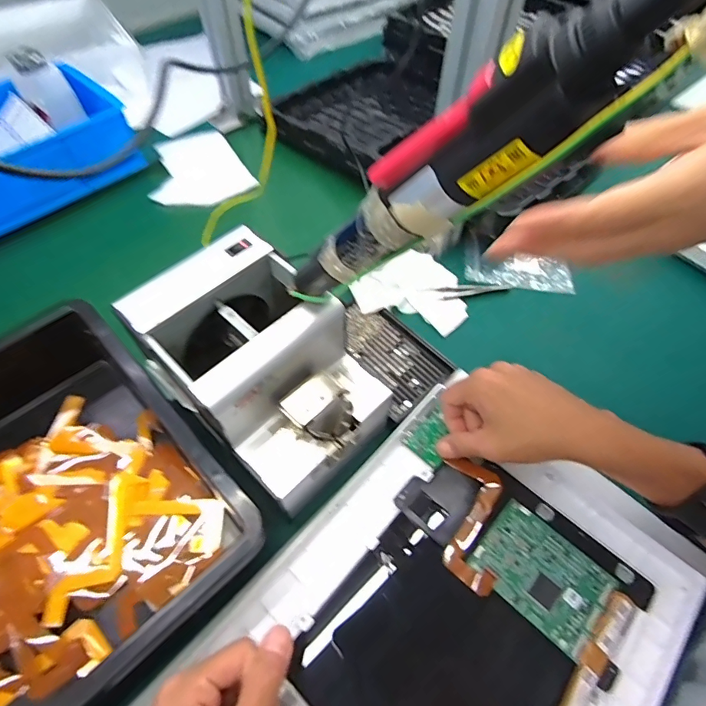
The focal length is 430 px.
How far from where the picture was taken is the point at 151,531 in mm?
359

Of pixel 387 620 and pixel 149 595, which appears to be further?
pixel 387 620

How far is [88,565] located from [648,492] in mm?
434

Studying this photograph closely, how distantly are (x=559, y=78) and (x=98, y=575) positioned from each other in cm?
41.7

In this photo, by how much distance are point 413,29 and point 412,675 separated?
3.380 ft

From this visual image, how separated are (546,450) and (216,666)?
0.260 meters

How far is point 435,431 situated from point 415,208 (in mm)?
262

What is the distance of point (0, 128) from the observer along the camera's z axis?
611 mm

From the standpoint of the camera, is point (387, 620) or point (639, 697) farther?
point (387, 620)

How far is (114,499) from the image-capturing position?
36.7cm

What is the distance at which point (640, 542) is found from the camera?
1.182 ft

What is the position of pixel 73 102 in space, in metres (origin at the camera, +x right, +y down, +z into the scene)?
(-0.411, -0.368, 0.634)

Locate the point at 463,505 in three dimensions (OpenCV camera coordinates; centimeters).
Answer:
(9.4, 13.1, 37.0)

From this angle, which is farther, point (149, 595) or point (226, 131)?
point (226, 131)

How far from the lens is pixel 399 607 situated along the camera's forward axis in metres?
0.529

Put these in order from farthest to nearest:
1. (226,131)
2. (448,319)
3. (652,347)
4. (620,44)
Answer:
(226,131), (652,347), (448,319), (620,44)

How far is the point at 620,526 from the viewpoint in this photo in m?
0.369

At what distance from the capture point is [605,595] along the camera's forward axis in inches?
12.96

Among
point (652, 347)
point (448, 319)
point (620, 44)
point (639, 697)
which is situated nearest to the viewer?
point (620, 44)

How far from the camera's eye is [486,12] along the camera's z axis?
0.338 meters

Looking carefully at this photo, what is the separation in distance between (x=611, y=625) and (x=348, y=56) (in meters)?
0.971

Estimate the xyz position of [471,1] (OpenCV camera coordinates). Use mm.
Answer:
(93, -276, 339)

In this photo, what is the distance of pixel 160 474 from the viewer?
1.267 ft
